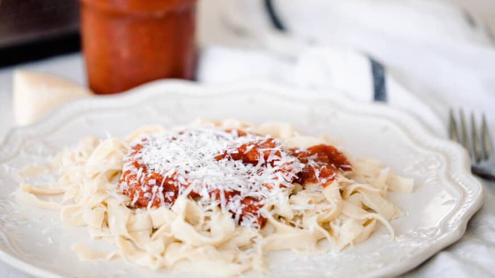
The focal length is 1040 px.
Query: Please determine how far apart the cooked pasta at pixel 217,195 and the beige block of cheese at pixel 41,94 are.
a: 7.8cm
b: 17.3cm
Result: b
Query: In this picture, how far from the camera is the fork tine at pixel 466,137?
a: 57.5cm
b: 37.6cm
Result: a
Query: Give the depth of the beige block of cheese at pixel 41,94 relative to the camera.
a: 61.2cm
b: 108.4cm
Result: a
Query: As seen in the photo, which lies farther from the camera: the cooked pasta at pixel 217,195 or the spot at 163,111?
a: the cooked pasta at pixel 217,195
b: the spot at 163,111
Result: b
